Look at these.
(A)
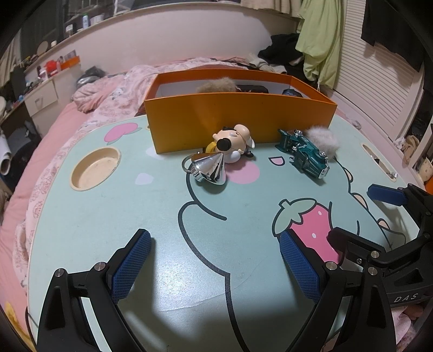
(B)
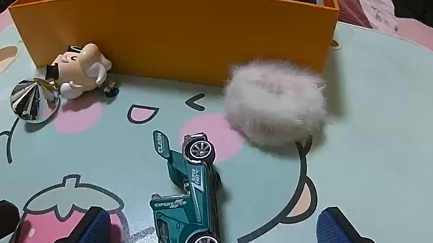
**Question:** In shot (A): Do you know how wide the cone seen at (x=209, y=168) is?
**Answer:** ~28 millimeters

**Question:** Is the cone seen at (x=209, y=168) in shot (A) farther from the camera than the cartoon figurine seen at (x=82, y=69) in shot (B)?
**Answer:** no

